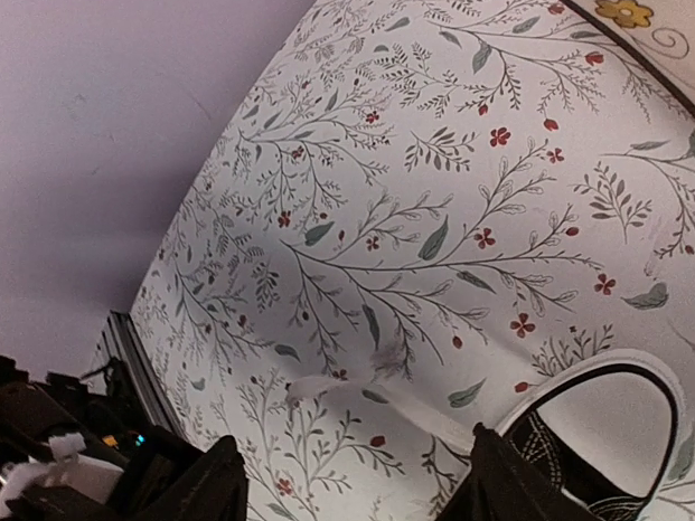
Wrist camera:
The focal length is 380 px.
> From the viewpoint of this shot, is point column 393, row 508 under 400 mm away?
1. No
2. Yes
2
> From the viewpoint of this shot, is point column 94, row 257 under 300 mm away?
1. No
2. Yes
1
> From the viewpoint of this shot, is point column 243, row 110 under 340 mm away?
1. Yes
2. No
2
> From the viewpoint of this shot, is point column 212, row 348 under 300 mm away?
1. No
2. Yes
1
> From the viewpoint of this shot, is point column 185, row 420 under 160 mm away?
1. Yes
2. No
2
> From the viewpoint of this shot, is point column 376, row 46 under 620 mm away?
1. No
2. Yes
2
